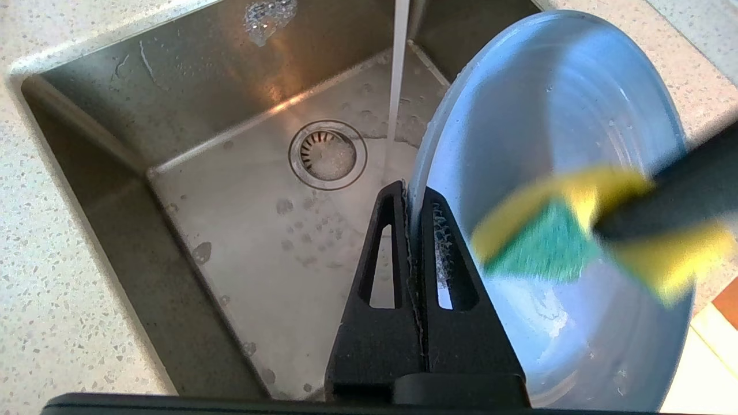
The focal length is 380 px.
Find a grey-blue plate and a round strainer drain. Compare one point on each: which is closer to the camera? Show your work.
Grey-blue plate: at (557, 105), depth ≈ 19.0 cm
Round strainer drain: at (326, 147), depth ≈ 55.2 cm
Depths: 19.0 < 55.2
Answer: grey-blue plate
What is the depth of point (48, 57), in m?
0.32
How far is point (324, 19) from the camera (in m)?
0.47
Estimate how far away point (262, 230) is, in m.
0.50
